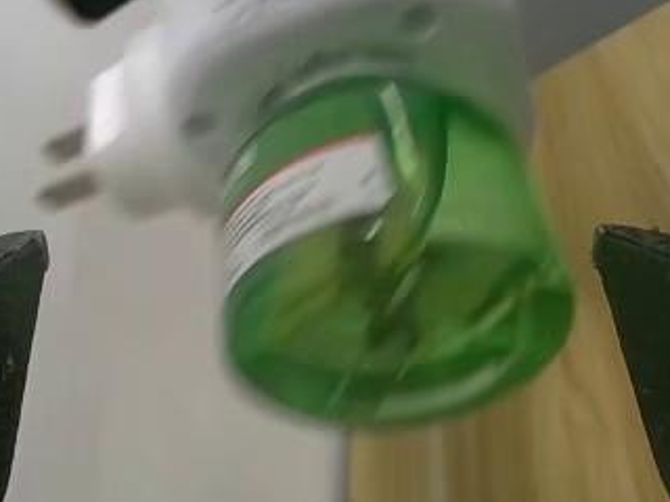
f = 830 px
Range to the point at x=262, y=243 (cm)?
9.5
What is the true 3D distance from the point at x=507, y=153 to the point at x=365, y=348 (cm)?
3.0
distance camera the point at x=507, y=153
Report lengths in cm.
10.5
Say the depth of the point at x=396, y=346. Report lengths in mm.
103
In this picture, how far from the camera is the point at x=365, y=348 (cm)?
10.3
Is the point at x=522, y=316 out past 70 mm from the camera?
yes
